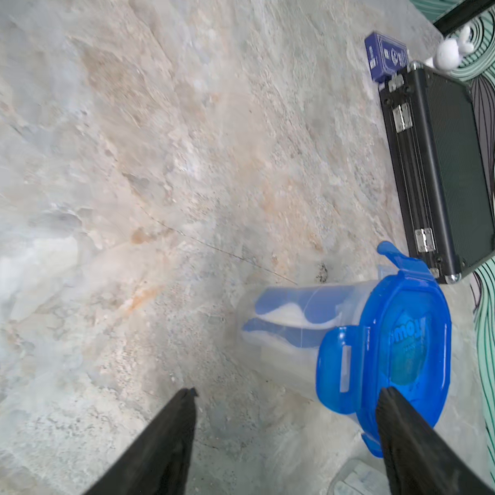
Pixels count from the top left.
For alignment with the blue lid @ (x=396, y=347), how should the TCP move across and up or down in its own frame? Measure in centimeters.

Move the gripper 5.9 centimeters right and 2.2 centimeters down.

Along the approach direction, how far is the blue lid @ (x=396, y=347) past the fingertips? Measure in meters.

Roughly 0.045 meters ahead of the tips.

